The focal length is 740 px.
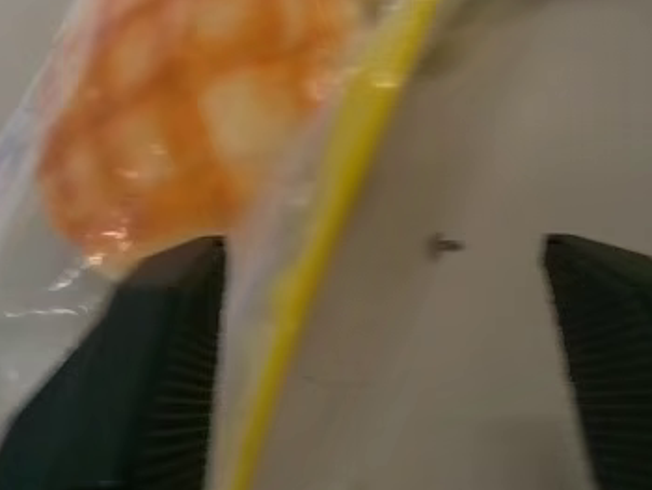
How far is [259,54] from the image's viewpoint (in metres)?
0.155

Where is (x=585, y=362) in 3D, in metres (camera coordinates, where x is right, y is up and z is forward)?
(0.034, -0.015, 0.098)

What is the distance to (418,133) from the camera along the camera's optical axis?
0.165 metres

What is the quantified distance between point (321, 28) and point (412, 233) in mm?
51

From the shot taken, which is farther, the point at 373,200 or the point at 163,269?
the point at 373,200

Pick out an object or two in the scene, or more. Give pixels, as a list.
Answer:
- clear plastic bag (168,105)

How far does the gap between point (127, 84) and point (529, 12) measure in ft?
0.315

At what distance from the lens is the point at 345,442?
0.411 ft

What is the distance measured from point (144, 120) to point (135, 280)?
0.267ft

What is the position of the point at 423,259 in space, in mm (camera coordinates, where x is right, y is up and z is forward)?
(19, -3, 142)

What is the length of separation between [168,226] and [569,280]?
8.9 cm

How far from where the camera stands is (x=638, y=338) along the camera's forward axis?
78 mm

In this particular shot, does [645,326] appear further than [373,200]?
No

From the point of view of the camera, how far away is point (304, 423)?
5.19 inches

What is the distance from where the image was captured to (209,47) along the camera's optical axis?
0.154 metres

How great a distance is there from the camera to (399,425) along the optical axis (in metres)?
0.122

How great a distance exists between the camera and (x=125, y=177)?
6.41 inches

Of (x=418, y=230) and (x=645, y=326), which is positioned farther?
(x=418, y=230)
